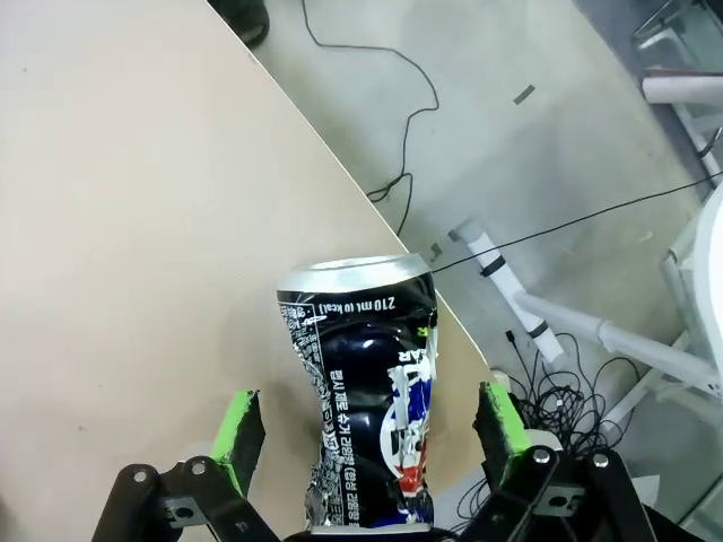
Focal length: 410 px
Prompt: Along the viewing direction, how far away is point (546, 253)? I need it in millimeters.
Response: 1107 mm

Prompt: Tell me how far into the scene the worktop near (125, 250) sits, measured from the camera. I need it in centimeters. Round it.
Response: 16 cm

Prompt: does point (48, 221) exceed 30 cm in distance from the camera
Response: No

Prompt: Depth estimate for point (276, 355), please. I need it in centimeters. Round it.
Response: 17 cm

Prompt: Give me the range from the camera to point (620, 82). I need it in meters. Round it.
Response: 1.07 m

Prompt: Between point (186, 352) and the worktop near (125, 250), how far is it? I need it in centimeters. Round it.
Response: 5 cm

